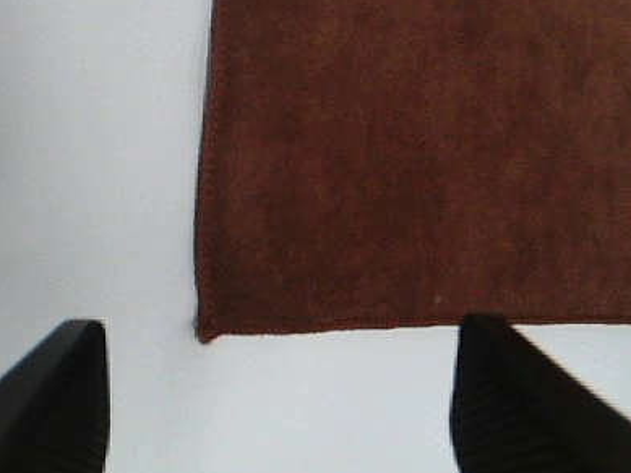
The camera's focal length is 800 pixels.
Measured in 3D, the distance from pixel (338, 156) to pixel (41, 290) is one hundred three millimetres.
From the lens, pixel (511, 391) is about one hundred millimetres away.
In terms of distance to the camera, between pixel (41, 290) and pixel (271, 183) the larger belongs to pixel (271, 183).
